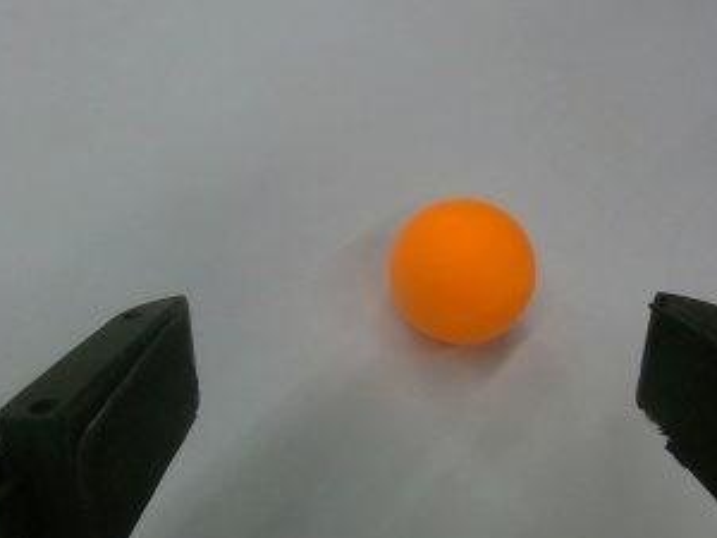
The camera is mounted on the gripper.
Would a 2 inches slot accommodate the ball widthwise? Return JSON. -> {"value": true}
